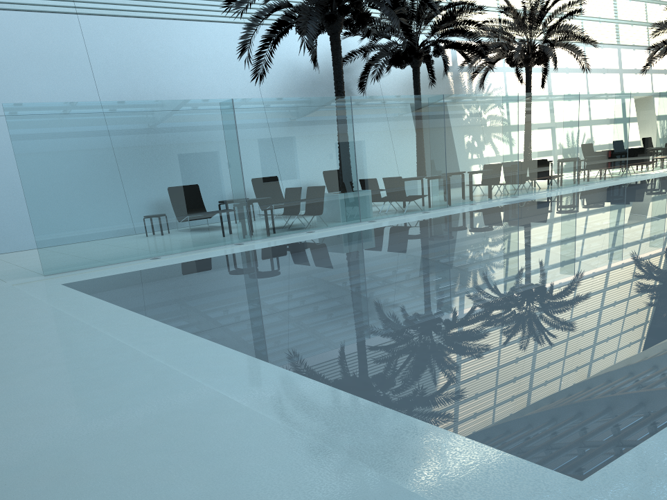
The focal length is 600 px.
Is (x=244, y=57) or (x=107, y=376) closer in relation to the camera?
(x=107, y=376)

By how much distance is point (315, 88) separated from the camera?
70.0 ft

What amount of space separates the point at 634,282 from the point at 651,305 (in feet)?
3.10

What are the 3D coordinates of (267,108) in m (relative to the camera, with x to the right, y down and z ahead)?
(-1.28, -2.70, 12.48)

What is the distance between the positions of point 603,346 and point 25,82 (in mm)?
16149

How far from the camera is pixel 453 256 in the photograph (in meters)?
8.32

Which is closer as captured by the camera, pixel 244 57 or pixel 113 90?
pixel 113 90

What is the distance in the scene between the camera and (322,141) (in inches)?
523

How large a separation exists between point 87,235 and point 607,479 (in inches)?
385

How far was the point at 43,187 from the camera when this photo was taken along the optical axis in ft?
33.0

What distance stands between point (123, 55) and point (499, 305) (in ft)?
50.6

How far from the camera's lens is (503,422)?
297 cm

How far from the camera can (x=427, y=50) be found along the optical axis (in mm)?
20042

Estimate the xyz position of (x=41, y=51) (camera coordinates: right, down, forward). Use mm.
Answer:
(-7408, -4937, 16537)

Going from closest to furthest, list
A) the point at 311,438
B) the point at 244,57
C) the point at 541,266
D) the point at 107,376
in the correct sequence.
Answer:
the point at 311,438 < the point at 107,376 < the point at 541,266 < the point at 244,57

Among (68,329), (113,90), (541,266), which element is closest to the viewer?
(68,329)

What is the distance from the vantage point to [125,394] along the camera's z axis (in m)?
3.81

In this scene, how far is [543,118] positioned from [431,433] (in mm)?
16402

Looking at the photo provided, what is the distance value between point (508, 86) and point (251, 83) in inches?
487

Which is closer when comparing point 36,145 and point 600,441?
point 600,441

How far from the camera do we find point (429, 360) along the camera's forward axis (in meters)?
4.05

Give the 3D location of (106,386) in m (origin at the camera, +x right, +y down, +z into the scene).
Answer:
(-1.54, 0.92, 4.00)

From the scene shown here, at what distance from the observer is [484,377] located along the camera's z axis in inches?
143
